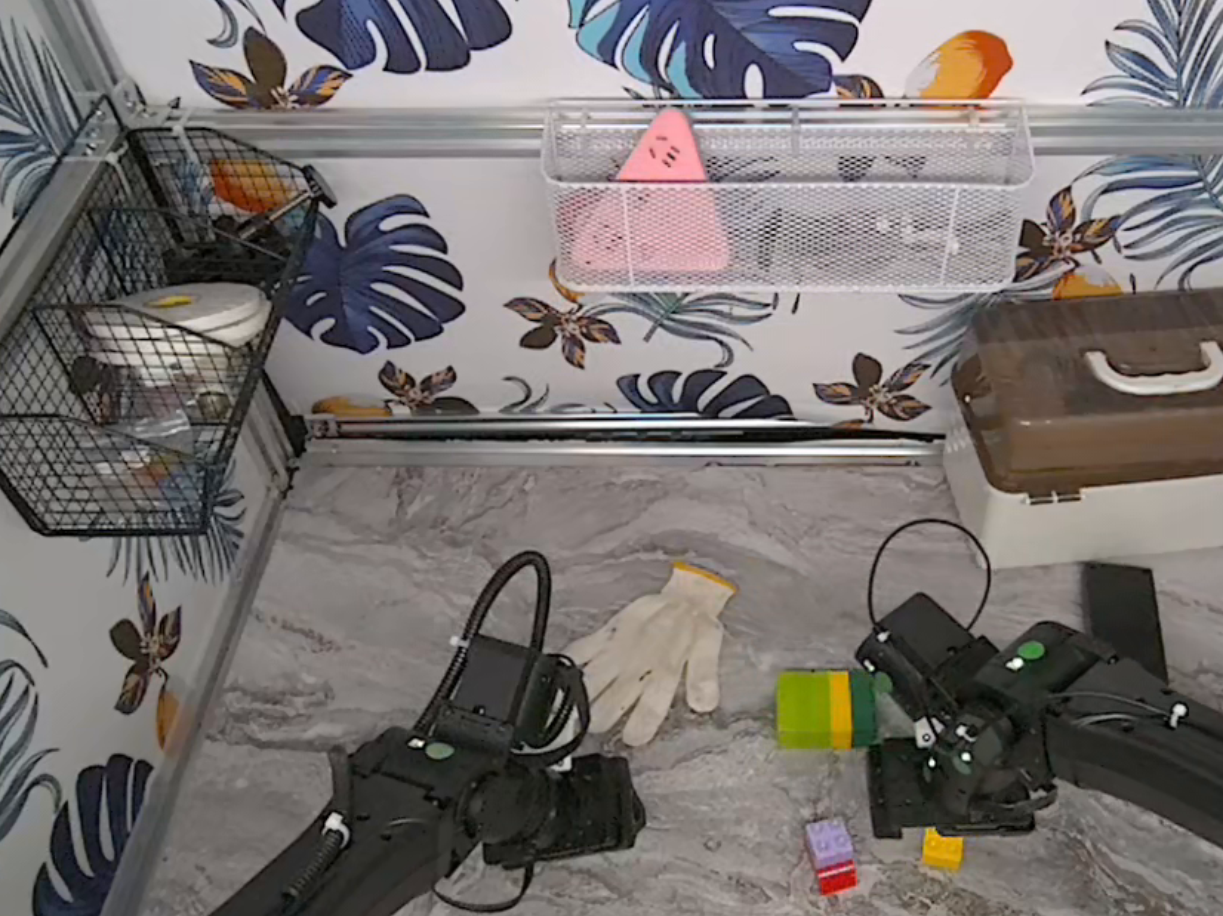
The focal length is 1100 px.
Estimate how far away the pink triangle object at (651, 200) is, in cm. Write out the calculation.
Edge pixels: (651, 129), (651, 271)
True size: about 11.2 cm
Size in pixels = 271 - 129 = 142 px
Depth = focal length * true size / size in pixels = 1100 * 11.2 / 142 = 86.8 cm
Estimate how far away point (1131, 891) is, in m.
0.93
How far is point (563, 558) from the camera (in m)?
1.16
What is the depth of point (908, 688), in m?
0.70
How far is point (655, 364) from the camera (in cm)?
123.6
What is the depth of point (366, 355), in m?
1.23
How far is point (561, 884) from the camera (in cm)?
92.7
